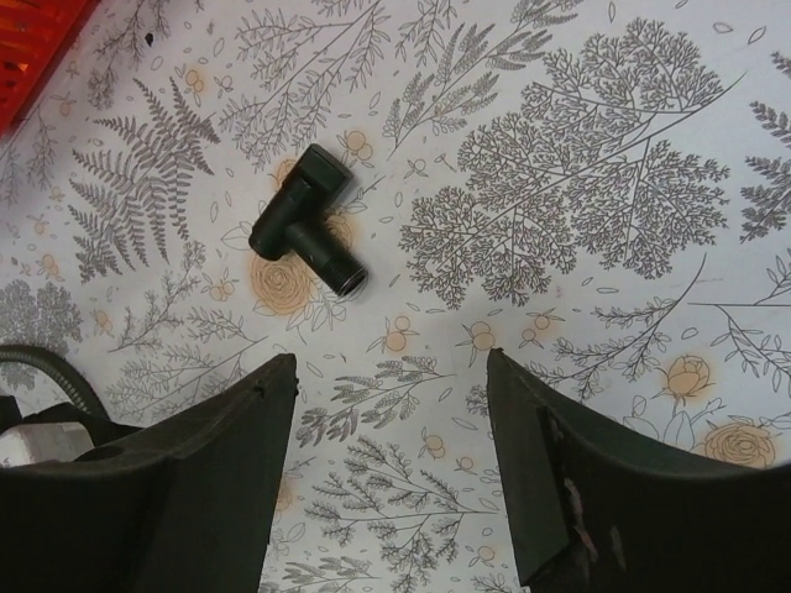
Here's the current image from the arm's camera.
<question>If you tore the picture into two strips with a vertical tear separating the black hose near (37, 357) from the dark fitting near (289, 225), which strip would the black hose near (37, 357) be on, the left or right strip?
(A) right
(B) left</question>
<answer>B</answer>
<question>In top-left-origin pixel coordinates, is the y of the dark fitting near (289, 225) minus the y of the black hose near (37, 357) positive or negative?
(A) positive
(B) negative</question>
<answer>B</answer>
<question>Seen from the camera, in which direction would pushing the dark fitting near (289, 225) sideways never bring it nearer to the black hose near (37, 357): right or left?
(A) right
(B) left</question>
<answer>A</answer>
